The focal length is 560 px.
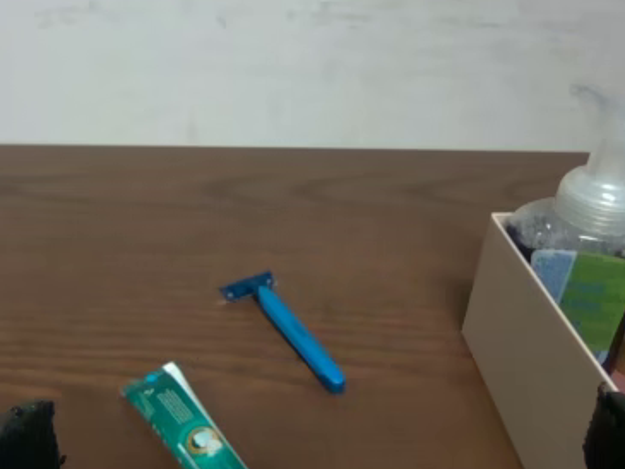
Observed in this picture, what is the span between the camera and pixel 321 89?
0.59 meters

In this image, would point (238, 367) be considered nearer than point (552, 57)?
Yes

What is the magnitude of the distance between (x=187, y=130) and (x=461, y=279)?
0.34 meters

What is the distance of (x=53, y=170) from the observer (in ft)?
1.80

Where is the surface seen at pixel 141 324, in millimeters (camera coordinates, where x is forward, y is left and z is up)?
(365, 113, -59)

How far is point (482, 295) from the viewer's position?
335mm

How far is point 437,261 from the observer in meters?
0.45

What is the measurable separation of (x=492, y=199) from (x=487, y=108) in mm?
131

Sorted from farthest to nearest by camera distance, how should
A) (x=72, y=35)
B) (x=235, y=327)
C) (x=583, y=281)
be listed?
1. (x=72, y=35)
2. (x=235, y=327)
3. (x=583, y=281)

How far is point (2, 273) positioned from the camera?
404 millimetres

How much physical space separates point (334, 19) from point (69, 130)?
303 millimetres

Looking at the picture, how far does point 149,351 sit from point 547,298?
0.23 meters

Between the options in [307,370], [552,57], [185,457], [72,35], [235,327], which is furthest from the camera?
[552,57]

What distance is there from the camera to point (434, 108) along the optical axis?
610 millimetres

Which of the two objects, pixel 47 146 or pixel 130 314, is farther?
pixel 47 146

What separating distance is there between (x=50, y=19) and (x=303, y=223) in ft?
1.04

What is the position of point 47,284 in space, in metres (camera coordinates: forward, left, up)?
(0.395, 0.190, -0.036)

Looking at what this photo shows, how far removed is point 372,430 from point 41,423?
240mm

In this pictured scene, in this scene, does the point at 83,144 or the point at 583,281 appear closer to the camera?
the point at 583,281

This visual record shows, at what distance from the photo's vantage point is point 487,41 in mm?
573

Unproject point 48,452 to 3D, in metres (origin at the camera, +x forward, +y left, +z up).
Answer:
(0.092, 0.044, -0.036)

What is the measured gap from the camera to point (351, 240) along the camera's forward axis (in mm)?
467

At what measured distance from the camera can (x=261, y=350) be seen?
35.1cm
